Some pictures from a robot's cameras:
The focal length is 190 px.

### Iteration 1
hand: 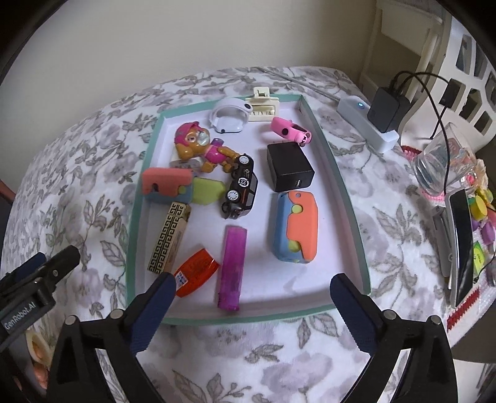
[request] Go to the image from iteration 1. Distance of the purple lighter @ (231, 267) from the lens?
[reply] roughly 173 millimetres

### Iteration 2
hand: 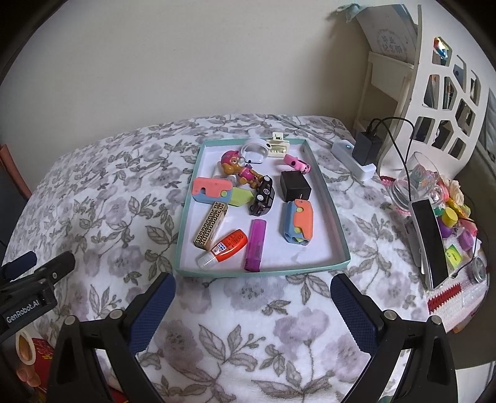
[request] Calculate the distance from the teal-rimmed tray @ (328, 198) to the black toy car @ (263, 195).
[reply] roughly 108 millimetres
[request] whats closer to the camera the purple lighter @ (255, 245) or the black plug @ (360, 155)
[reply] the purple lighter
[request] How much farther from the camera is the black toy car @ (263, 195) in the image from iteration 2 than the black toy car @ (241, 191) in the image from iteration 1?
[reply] 107 millimetres
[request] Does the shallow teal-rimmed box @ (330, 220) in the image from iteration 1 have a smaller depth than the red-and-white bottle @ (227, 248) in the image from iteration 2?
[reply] yes
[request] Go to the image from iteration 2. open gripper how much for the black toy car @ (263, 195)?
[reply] roughly 30 millimetres
